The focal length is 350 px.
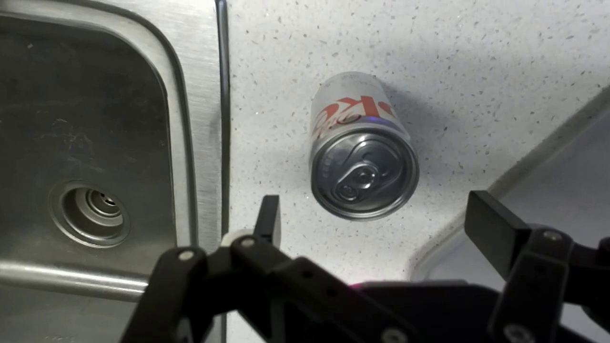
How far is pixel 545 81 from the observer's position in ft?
0.819

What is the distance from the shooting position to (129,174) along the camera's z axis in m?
0.475

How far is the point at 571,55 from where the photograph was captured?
0.241 m

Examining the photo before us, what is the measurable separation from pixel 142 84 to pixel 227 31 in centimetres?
20.7

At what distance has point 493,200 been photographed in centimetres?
14.7

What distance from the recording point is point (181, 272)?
0.100 meters

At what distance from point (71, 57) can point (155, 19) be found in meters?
0.220

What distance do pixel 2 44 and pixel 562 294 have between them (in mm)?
536

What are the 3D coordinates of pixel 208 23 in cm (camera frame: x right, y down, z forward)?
(-6.8, -10.3, 24.3)

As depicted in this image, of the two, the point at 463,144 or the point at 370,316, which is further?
the point at 463,144

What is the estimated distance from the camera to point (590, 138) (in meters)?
0.271

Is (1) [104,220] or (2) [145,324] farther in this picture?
(1) [104,220]

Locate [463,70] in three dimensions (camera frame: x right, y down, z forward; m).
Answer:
(0.112, -0.072, 0.249)

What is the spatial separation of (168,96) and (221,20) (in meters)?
0.074

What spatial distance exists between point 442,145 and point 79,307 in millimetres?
552

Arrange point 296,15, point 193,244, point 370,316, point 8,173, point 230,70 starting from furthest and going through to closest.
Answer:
point 8,173, point 193,244, point 230,70, point 296,15, point 370,316

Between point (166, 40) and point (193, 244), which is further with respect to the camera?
point (193, 244)

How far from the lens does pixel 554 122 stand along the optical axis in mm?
264

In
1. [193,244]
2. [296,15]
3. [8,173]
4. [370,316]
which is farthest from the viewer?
[8,173]

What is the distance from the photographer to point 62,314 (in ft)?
1.674

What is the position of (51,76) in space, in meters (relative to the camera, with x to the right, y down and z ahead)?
(-0.299, -0.111, 0.409)

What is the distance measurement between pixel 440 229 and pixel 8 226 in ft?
2.009

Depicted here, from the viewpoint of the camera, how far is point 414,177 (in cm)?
16.6
